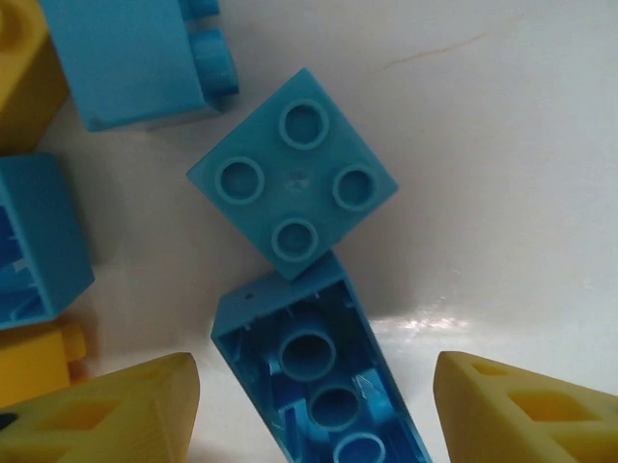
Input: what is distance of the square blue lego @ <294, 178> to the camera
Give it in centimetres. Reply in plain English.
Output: Looks like 8 cm.
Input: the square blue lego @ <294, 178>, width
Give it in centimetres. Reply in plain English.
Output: It measures about 3 cm.
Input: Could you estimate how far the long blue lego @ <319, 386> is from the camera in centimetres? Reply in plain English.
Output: Maybe 9 cm.
